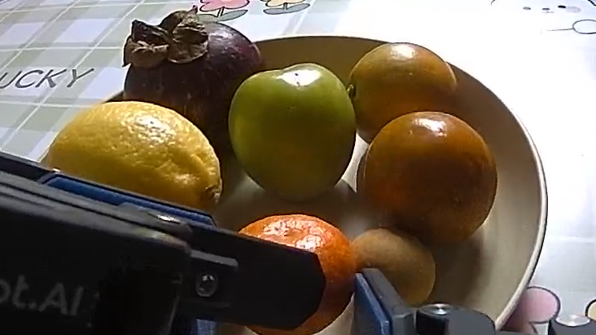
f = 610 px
The breadth of the brown fruit seen at x=430, y=167 is about 4.1 cm.
The distance from the camera to the brown fruit seen at x=430, y=167 comes out to 16.9 cm.
The distance separating the brown fruit seen at x=430, y=167 and the lemon seen at x=126, y=145 is roughly 9.1 cm.
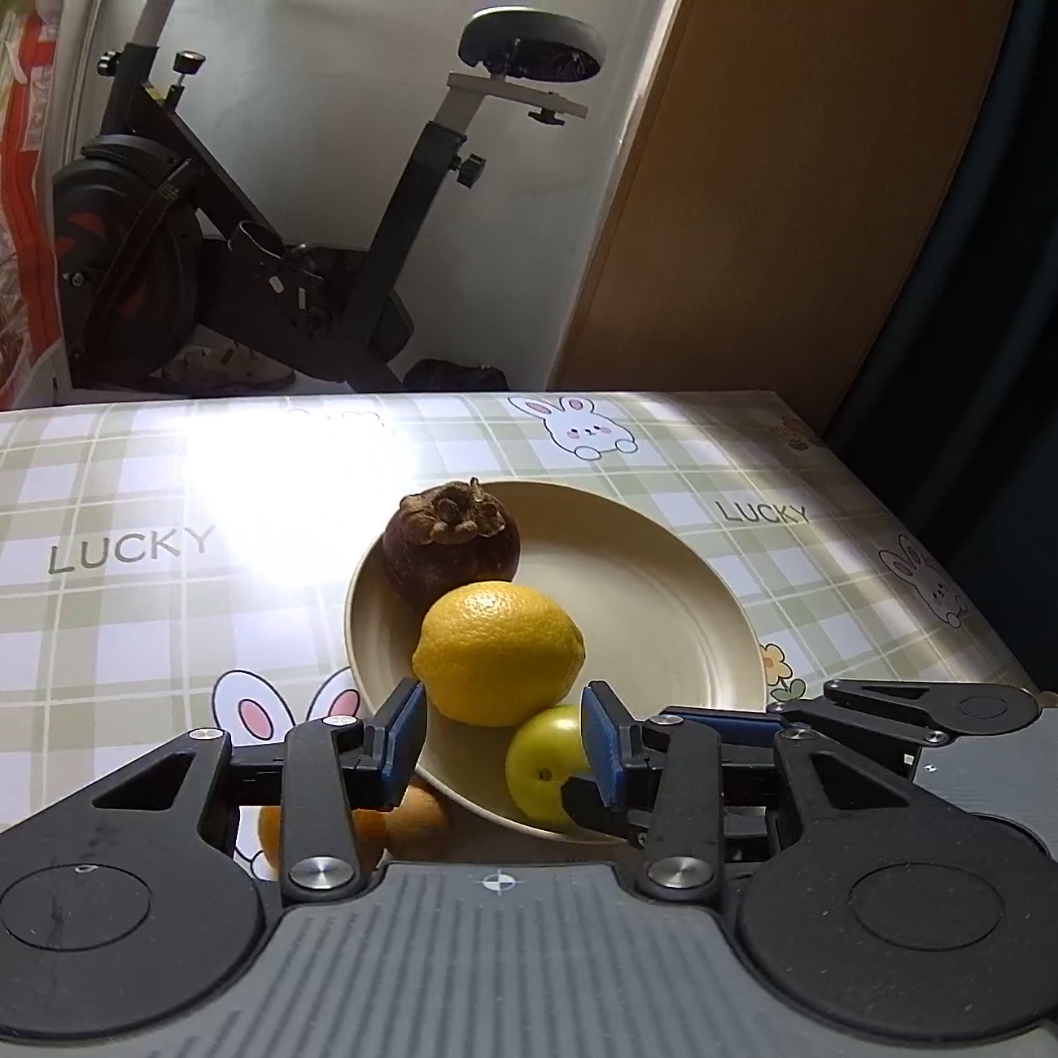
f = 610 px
The breadth of the lemon seen at x=496, y=655 is about 5.8 cm.
The distance from the camera to the brown fruit seen at x=447, y=538 comes out to 23.4 cm.
The distance separating the brown fruit seen at x=447, y=538 and the lemon seen at x=496, y=655 is roughly 5.4 cm.
